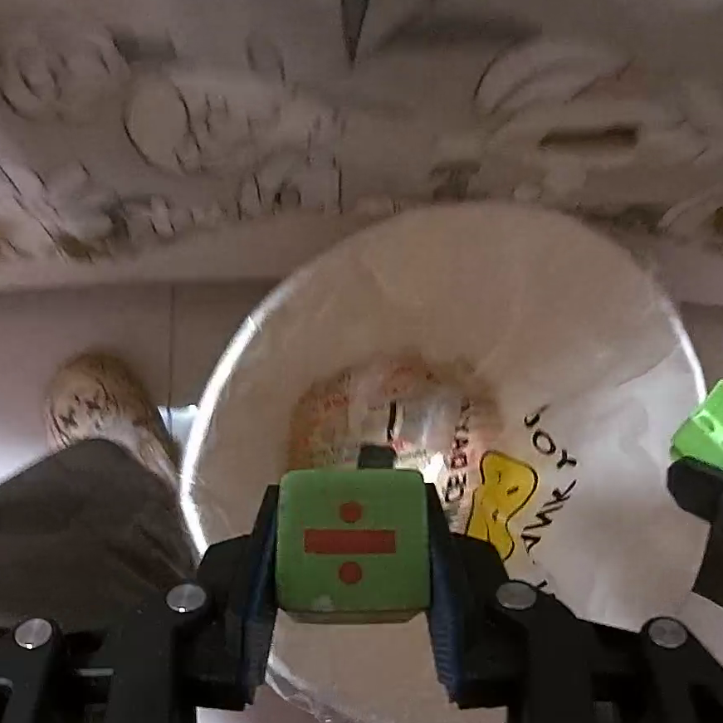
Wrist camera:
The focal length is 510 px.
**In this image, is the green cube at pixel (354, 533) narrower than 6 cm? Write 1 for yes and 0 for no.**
1

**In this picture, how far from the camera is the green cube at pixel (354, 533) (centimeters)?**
about 8.9 cm

